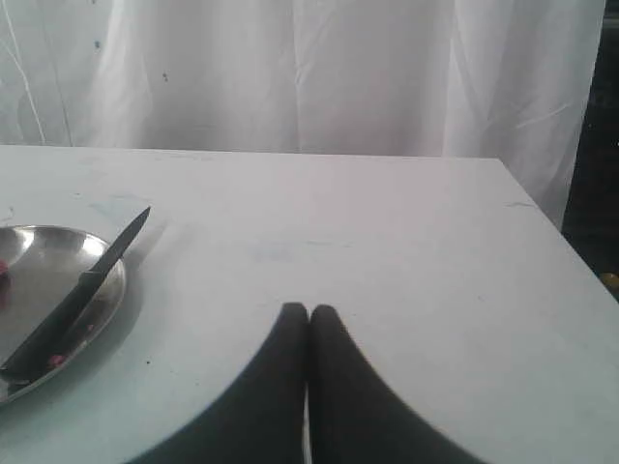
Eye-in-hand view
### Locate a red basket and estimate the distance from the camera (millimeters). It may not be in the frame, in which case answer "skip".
skip

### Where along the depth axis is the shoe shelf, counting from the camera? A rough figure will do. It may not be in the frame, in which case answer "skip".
skip

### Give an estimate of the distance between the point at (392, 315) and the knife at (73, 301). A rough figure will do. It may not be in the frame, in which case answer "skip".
About 239 millimeters

